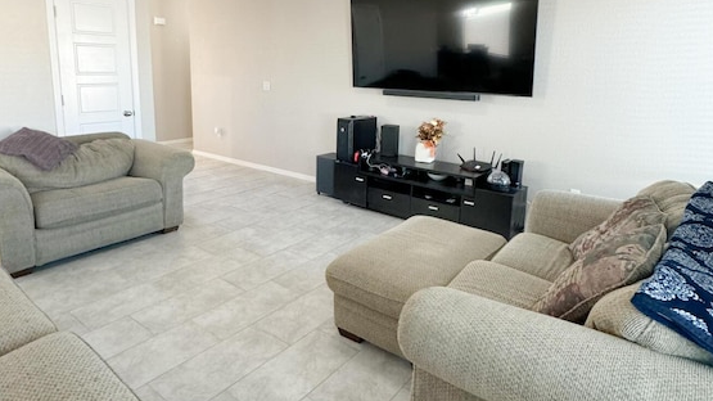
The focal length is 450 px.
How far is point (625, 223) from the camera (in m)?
1.83
